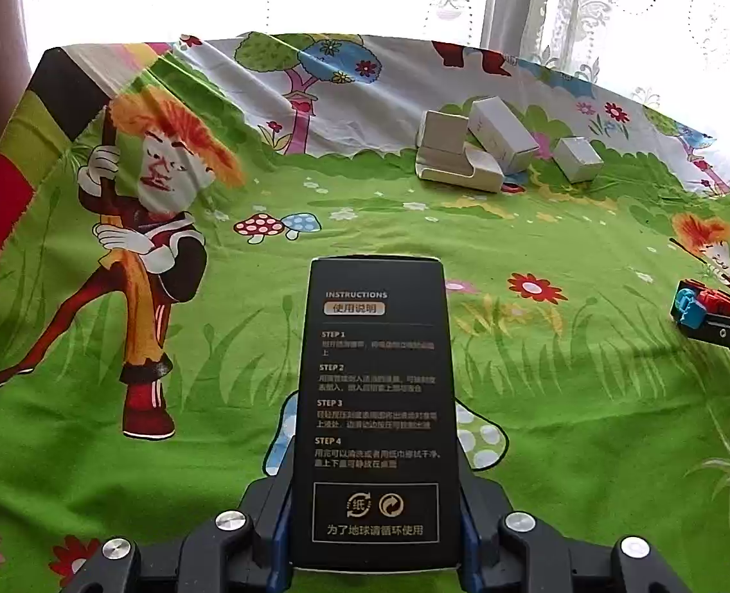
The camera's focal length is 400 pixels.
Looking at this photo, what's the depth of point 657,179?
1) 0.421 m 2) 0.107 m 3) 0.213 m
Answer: 1
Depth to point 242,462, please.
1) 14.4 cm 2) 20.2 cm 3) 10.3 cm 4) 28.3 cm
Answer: 1
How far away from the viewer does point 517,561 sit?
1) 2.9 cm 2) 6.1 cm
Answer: 2
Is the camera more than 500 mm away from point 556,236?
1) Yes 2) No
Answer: 2
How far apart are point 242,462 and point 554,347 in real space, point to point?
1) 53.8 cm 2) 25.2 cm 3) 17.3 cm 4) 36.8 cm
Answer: 3
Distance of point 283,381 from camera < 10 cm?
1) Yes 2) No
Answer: 2
